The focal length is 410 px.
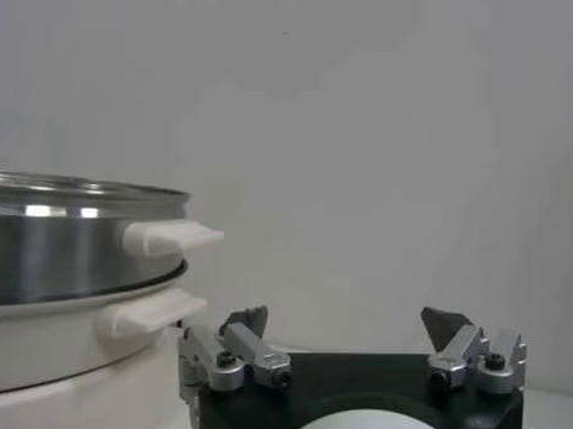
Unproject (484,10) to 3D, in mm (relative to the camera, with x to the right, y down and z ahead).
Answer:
(267, -275, 521)

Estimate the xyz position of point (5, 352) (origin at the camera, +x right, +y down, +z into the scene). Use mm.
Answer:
(-174, 86, 269)

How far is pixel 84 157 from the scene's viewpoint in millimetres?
704

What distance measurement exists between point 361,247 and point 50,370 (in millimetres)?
404

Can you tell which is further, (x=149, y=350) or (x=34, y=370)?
(x=149, y=350)

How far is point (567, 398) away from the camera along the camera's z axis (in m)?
0.506

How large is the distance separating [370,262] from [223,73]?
36.1cm

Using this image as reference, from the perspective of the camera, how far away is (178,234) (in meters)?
0.314

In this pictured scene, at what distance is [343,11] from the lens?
0.574m

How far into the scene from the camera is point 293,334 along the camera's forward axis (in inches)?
24.23

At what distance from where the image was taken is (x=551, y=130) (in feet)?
1.659

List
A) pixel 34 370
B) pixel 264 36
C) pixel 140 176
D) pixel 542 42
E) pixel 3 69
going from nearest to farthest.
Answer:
1. pixel 34 370
2. pixel 542 42
3. pixel 264 36
4. pixel 140 176
5. pixel 3 69

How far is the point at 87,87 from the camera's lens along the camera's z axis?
0.698 metres

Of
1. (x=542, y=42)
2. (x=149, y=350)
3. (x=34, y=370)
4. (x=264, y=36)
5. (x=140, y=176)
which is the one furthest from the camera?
(x=140, y=176)

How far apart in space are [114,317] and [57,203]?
0.284 feet

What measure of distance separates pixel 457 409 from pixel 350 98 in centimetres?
50.3

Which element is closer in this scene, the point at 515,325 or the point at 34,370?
the point at 34,370

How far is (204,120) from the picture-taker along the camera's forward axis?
64.1 cm

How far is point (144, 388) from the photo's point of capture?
36.0cm

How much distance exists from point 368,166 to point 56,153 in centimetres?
52.3

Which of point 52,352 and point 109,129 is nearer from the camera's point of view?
point 52,352

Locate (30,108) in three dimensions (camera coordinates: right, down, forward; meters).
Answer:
(-0.430, -0.180, 0.730)

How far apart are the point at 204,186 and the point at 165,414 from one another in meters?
0.334
